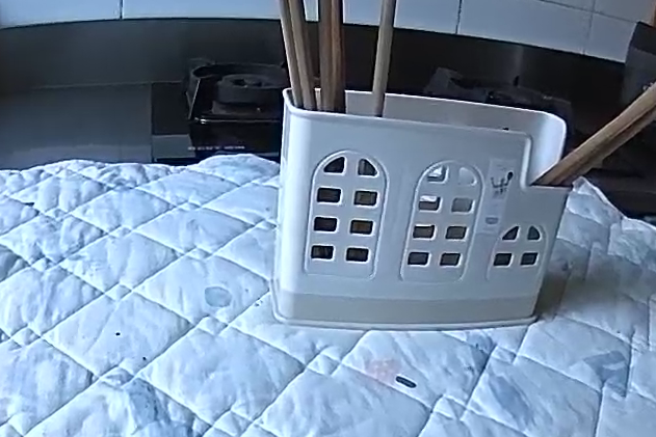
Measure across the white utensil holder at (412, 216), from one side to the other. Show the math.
Actual size ≈ 15.6 cm
Opposite edges: (414, 328), (429, 98)
Size in the image = √((429 - 414)² + (328 - 98)²) = 230 px
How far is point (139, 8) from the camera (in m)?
1.039
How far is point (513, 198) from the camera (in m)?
0.387
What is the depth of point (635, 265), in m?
0.548
